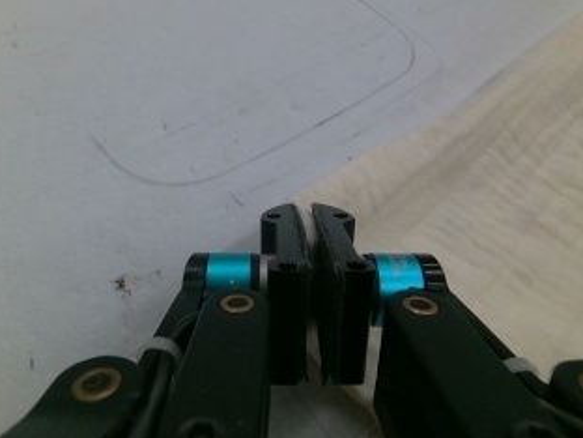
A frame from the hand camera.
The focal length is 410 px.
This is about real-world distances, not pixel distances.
what is distance between pixel 114,180 and pixel 4,386 about 63mm
How long would a straight line from pixel 139,19 to pixel 434,165 be? about 135mm
I need to know: is pixel 139,19 over 100mm from the camera? yep
At what distance from the camera does pixel 434,165 appear? about 149mm
please estimate depth for pixel 105,298 about 104mm
